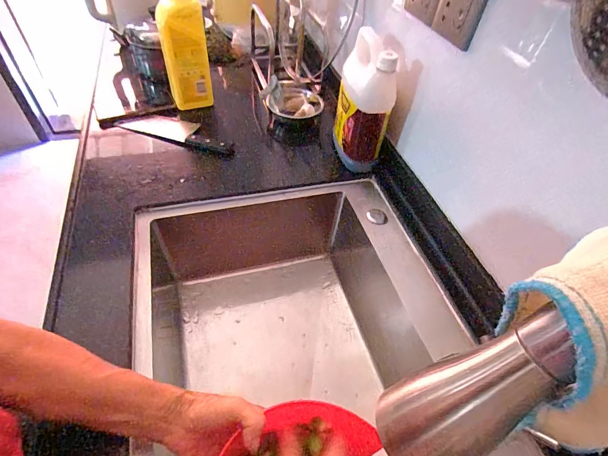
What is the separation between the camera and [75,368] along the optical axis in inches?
12.71

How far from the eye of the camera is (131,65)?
95.8cm

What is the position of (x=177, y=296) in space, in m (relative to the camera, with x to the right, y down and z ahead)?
(-0.253, 0.137, 0.688)

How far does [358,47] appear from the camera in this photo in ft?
2.023

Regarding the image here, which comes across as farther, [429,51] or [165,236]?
[165,236]

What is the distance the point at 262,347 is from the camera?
660mm

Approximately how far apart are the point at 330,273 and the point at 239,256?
201 mm

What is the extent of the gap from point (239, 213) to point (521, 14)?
1.665 ft

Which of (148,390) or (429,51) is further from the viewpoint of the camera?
(429,51)

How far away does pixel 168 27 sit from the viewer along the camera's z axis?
0.712 m

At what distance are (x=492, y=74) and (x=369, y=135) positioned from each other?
21.9 centimetres

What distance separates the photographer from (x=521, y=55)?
0.460 meters

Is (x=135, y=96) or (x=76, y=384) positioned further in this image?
(x=135, y=96)

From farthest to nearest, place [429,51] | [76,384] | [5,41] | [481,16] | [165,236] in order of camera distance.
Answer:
[5,41] → [165,236] → [429,51] → [481,16] → [76,384]

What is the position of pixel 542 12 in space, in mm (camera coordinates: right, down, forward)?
(280, -254, 405)

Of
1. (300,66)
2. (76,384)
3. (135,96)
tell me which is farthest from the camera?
(135,96)

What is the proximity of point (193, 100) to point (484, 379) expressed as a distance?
0.802 m

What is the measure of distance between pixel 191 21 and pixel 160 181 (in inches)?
12.63

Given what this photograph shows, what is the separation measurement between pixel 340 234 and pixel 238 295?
254mm

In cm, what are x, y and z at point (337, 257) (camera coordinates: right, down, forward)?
(7.8, 6.8, 79.2)

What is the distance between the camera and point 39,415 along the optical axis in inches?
12.12

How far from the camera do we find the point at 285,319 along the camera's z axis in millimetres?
696

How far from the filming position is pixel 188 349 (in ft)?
2.091
